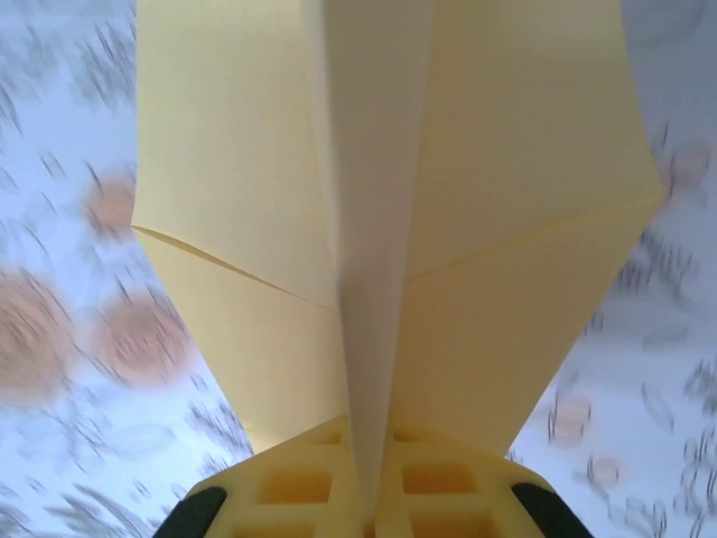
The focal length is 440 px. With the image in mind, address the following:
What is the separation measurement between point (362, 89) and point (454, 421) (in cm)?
7.3

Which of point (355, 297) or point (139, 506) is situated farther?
point (139, 506)

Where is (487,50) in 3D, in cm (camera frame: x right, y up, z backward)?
(2.5, 4.3, -8.6)

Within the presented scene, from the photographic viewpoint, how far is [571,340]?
0.341ft

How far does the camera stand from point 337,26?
0.276 feet

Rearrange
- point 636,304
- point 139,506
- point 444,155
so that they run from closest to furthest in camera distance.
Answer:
1. point 444,155
2. point 636,304
3. point 139,506

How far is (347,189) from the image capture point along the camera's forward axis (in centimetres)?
8.7

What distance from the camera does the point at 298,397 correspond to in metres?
0.103

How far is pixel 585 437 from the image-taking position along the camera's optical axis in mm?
117

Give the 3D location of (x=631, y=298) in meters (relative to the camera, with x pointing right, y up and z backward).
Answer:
(0.069, -0.008, -0.110)

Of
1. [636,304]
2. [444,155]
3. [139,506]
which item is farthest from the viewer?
[139,506]

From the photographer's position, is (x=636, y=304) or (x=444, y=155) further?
(x=636, y=304)

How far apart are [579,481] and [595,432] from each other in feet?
0.049

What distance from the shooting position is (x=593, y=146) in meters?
0.092

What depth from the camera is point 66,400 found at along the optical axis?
0.424 feet

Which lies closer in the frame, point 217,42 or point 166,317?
point 217,42

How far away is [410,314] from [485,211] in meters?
0.026

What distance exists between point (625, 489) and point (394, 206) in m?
0.102

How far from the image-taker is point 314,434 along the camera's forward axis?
78 millimetres

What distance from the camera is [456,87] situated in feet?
0.284

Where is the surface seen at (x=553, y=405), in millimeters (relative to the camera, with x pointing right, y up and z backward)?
(51, -37, -116)

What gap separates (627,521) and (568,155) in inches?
4.04

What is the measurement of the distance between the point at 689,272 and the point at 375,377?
0.274 feet
